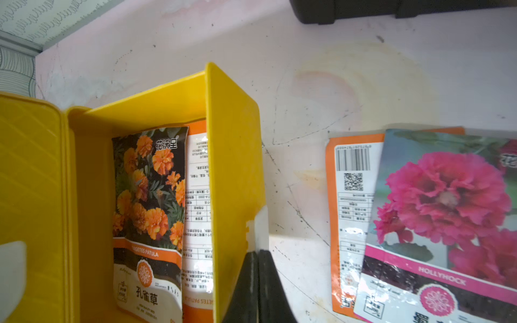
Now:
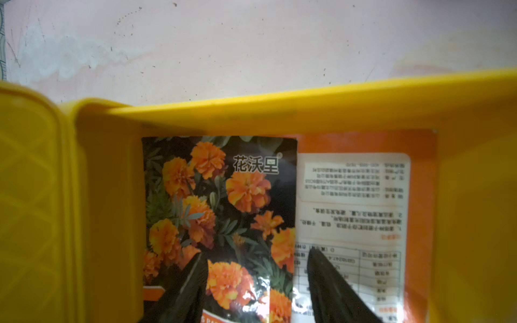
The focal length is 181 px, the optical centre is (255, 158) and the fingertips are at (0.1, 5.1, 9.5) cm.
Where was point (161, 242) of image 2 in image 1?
[123, 206]
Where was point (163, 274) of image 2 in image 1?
[124, 227]
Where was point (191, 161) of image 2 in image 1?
[136, 149]
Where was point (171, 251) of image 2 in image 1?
[128, 210]
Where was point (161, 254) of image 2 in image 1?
[124, 214]
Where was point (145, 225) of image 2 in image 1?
[115, 196]
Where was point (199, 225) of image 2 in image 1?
[140, 187]
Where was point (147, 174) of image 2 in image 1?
[116, 162]
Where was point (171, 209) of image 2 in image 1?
[128, 182]
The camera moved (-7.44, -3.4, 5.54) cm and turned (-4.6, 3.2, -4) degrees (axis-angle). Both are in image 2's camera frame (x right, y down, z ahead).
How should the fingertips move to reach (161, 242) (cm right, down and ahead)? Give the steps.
In image 1: (123, 206)
Lens distortion: small
Without the rotation = (123, 206) rotated by (4.6, -3.2, 4) degrees = (107, 183)
Disparity in y = 183 − 242 = -59 px
Pixels from centre = 183 − 158 = 25 px
Depth = (focal length × move down − pixels from centre × move ahead) / disparity = (181 × (-3.4) − 25 × 5.54) / (-59) = (-615.4 − 138.5) / (-59) = -753.9 / (-59) = 12.8 cm
Right of the camera ≈ -6.7 cm
Down from the camera ≈ 5.6 cm
From the fingertips = (right, down, depth) − fingertips = (-6.7, 5.6, 12.8) − (0.1, 5.1, 9.5) = (-6.8, 0.5, 3.3) cm
Between the fingers? no
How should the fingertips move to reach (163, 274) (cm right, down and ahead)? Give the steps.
In image 1: (124, 227)
Lens distortion: small
Without the rotation = (124, 227) rotated by (4.6, -3.2, 4) degrees = (107, 204)
Disparity in y = 204 − 274 = -70 px
Pixels from centre = 204 − 158 = 46 px
Depth = (focal length × move down − pixels from centre × move ahead) / disparity = (181 × (-3.4) − 46 × 5.54) / (-70) = (-615.4 − 254.84) / (-70) = -870.24 / (-70) = 12.4 cm
Right of the camera ≈ -6.4 cm
Down from the camera ≈ 7.4 cm
From the fingertips = (right, down, depth) − fingertips = (-6.4, 7.4, 12.4) − (0.1, 5.1, 9.5) = (-6.5, 2.3, 2.9) cm
Between the fingers? no
